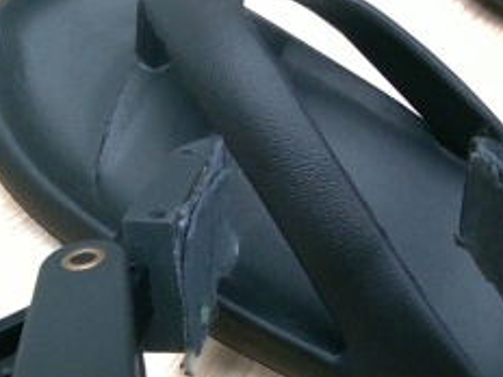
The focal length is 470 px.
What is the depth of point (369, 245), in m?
0.123
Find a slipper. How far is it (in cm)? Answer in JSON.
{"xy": [129, 66], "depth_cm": 17.2}
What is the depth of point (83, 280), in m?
0.064
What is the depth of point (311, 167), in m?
0.124
